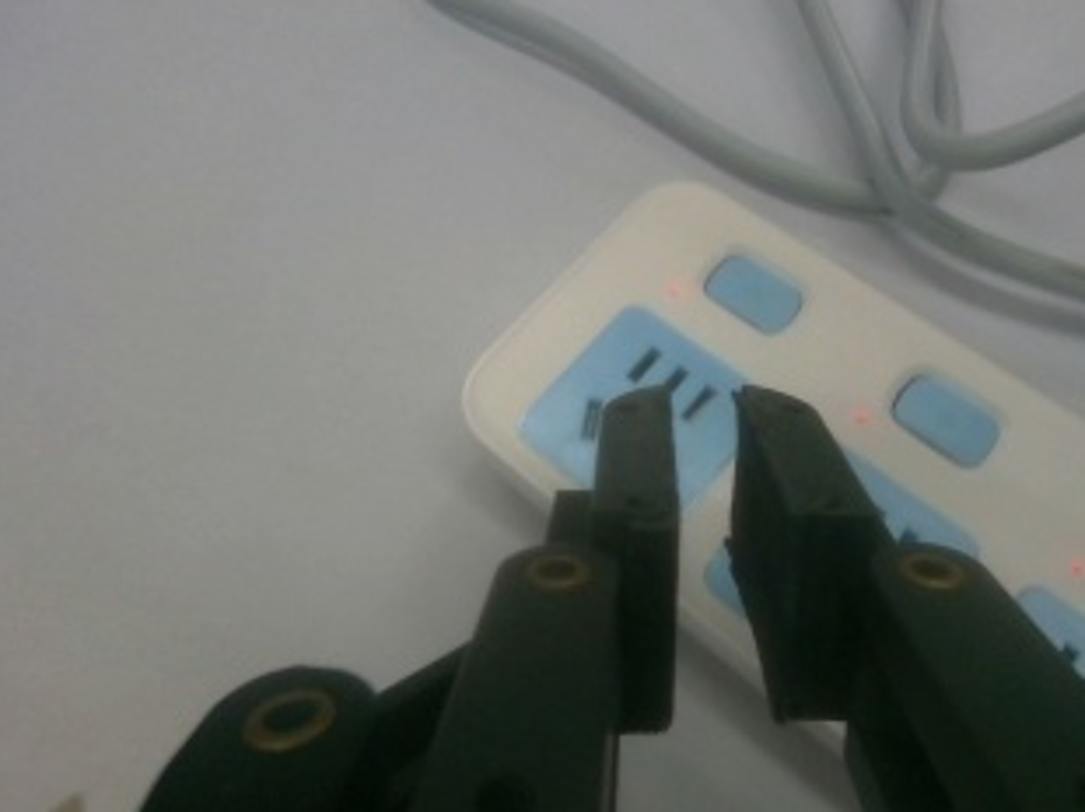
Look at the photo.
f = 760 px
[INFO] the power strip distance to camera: 14.6 centimeters
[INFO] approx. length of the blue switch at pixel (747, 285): 1.7 centimeters
